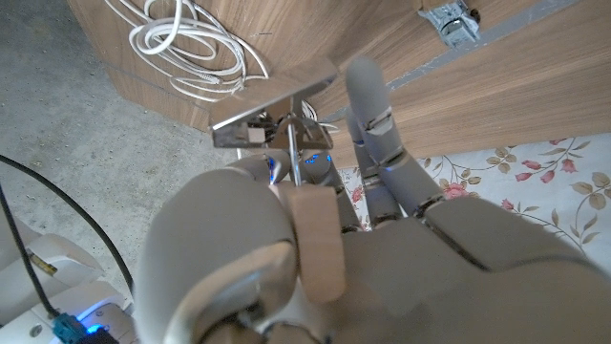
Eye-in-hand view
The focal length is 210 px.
what is distance of the surface at 163,196 to the camera
(in m)
=> 0.73
How far away from the viewer does the surface at 493,105 sit? (in m)
=> 0.32
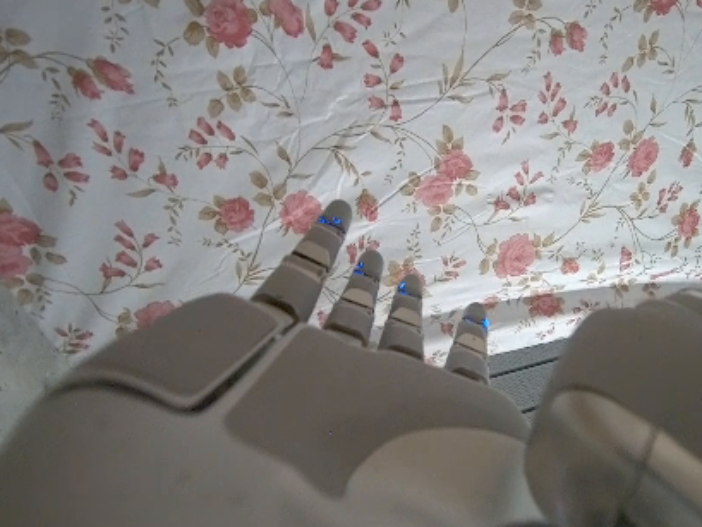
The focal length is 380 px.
what is distance of the surface at 95,31 to the camera
(in m)
=> 0.47
How far away from the viewer does the surface at 280,234 sit? (in m)
=> 0.60
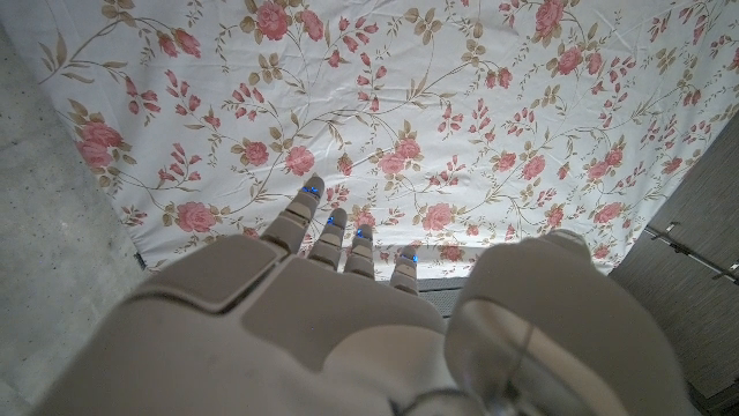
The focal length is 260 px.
what is distance of the surface at 380,244 to the camera
(in m)
=> 0.73
How far away from the viewer does the surface at 162,215 sit? (in m)
=> 0.57
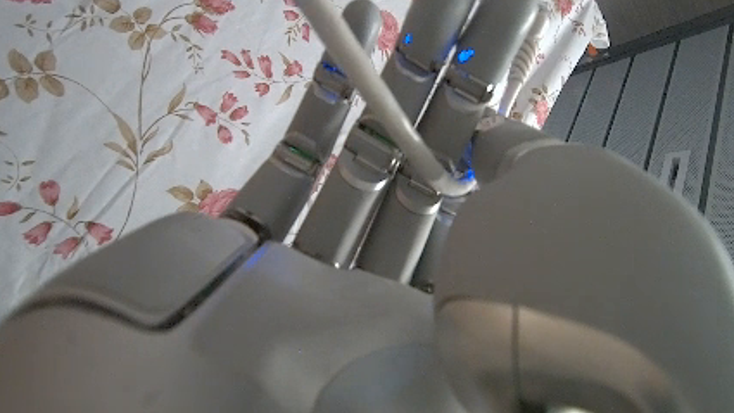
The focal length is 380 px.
what is distance of the surface at 225,125 to the camera
(in m)
=> 0.48
How far away from the viewer does the surface at 612,92 sit? (in m)
=> 1.82
